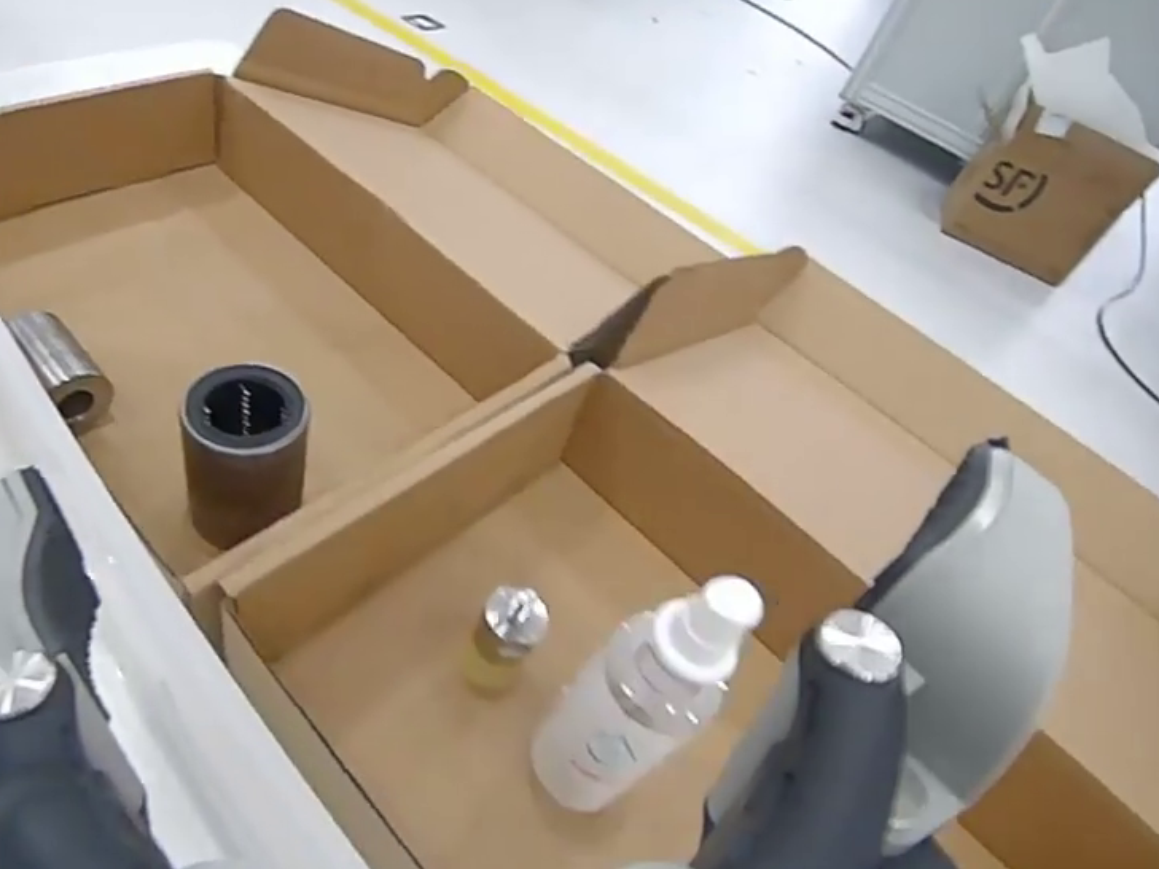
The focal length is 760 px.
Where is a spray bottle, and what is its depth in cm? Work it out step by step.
Location: (645, 691)
Edges: (604, 644), (695, 736)
Span in the image = sqrt((695 - 604)^2 + (736 - 644)^2) = 129 px
Physical span ≈ 3.9 cm
Distance = focal length * physical span / span in the image = 760 * 3.9 / 129 = 23.0 cm
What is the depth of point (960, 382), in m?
0.470
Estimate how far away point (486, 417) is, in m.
0.336
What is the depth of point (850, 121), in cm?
251.5
